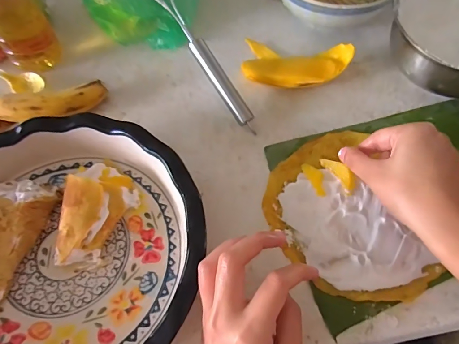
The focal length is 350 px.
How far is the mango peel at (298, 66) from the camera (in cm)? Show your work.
Opposite edges: (242, 62), (346, 67)
Physical size ≈ 12.3 cm
Size in pixels = √((346 - 242)² + (67 - 62)²) = 104 px
Distance from the camera = focal length · physical size / size in pixels = 350 · 12.3 / 104 = 41.4 cm
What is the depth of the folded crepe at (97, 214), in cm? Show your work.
Opposite edges: (96, 163), (95, 260)
Physical size ≈ 9.0 cm
Size in pixels = √((96 - 95)² + (260 - 163)²) = 97 px
Distance from the camera = focal length · physical size / size in pixels = 350 · 9.0 / 97 = 32.5 cm
